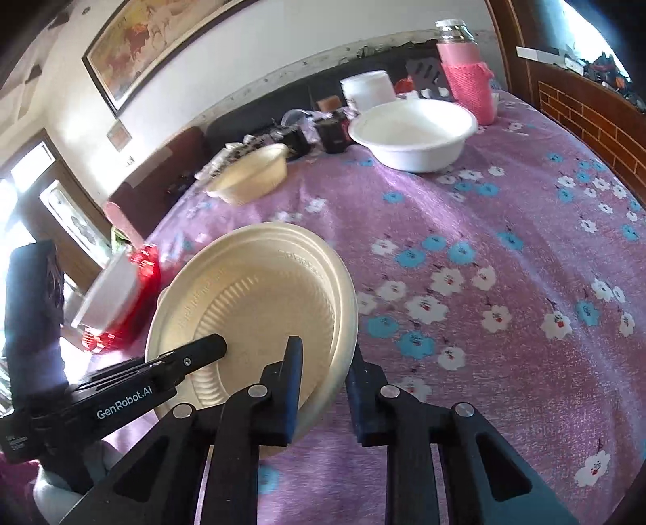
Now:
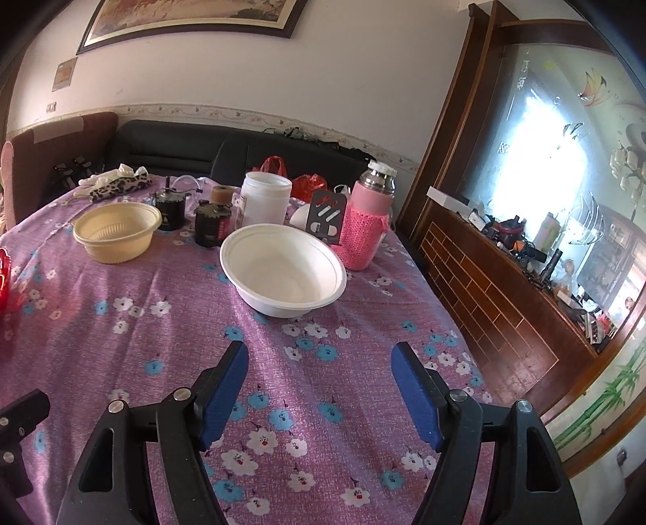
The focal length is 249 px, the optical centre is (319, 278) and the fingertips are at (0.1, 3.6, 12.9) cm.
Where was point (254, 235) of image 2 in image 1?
[375, 118]
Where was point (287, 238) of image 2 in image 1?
[405, 108]
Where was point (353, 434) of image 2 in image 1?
[538, 260]
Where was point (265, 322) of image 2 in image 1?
[419, 177]
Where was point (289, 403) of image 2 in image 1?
[465, 231]
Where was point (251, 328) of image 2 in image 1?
[407, 184]
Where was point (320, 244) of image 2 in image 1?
[438, 101]
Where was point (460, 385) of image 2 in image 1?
[623, 209]
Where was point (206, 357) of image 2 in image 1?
[372, 223]
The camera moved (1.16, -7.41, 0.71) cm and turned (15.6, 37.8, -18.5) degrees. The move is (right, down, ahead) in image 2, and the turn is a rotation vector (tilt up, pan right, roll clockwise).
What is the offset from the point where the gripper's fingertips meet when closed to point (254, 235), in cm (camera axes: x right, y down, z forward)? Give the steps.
Same point in image 1: (375, 118)
Lens distortion: too large to triangulate
Depth ≈ 32.1 cm
Right of the camera ≈ -8.7 cm
Down from the camera ≈ -5.7 cm
From the fingertips = (right, down, depth) − fingertips = (-8.7, -5.7, 32.1) − (0.1, 3.6, 12.9) = (-8.8, -9.3, 19.2) cm
Would closing now pinch that exact spot? no
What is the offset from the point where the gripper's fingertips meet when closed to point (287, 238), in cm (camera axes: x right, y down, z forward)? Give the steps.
Same point in image 1: (405, 108)
Lens distortion: too large to triangulate
Depth ≈ 34.6 cm
Right of the camera ≈ -4.5 cm
Down from the camera ≈ -5.7 cm
From the fingertips = (right, down, depth) − fingertips = (-4.5, -5.7, 34.6) − (0.1, 3.6, 12.9) = (-4.6, -9.3, 21.7) cm
Would closing now pinch that exact spot? no
